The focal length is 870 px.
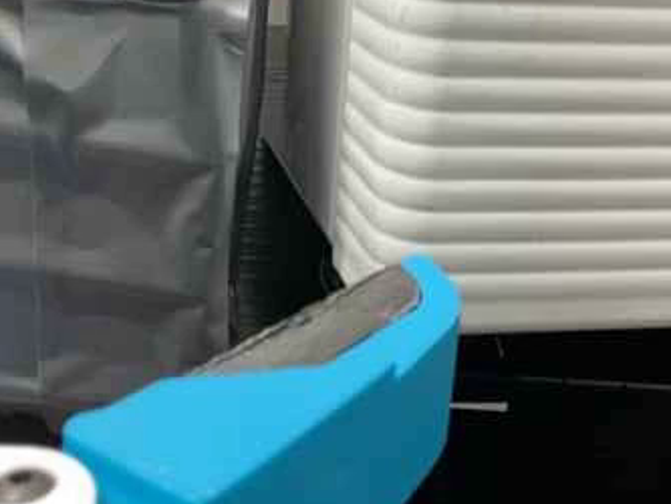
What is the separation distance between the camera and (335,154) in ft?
0.723

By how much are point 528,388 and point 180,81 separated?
0.144m

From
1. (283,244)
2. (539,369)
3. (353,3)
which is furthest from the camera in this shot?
(283,244)

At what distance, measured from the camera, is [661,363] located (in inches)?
10.99

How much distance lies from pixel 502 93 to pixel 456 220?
0.029m

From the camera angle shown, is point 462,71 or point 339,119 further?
point 339,119

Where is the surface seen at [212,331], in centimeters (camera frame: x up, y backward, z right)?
(-2.0, -22.5, -3.1)

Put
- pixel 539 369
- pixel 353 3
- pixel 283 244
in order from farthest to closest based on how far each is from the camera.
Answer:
pixel 283 244
pixel 539 369
pixel 353 3

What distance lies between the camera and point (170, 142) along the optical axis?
0.201m

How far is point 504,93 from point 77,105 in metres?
0.096

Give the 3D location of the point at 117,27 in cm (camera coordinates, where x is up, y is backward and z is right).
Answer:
(5.0, -18.9, -4.8)

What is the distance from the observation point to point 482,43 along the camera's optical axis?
17.7 centimetres

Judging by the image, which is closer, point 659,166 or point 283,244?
point 659,166

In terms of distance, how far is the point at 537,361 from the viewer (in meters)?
0.275

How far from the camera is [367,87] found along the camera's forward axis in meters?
0.194

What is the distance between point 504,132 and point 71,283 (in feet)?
0.367

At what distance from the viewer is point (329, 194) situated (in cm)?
23.1

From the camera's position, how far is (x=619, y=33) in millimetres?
180

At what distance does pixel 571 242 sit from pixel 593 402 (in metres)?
0.094

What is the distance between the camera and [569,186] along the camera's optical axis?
0.631ft

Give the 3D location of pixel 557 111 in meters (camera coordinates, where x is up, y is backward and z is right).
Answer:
(0.030, -0.185, 0.047)
